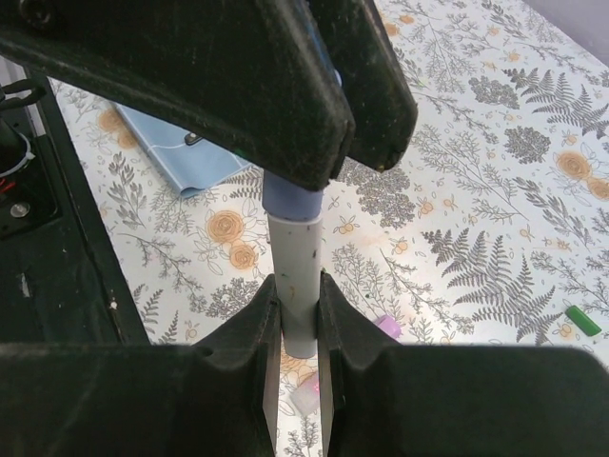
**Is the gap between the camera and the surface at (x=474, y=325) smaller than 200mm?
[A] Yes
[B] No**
B

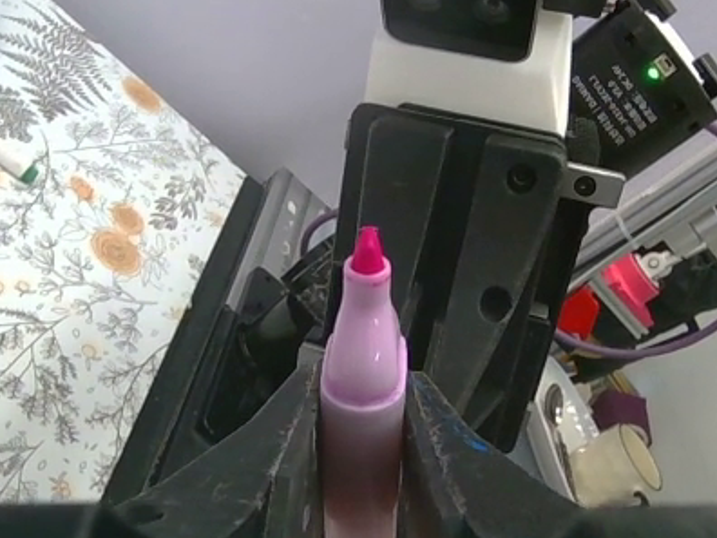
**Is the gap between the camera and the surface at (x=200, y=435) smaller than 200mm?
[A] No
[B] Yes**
A

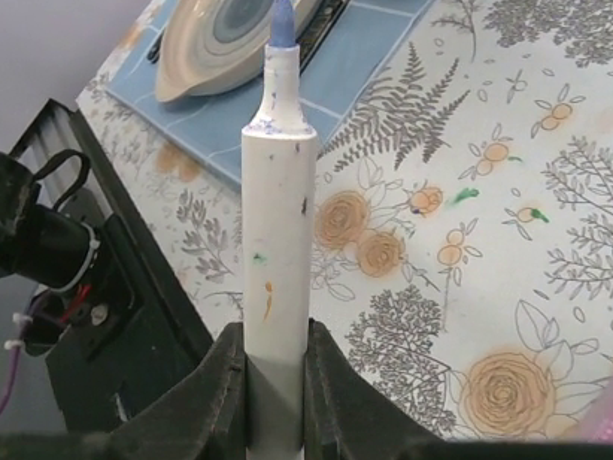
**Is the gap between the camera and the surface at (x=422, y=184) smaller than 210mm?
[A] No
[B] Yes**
A

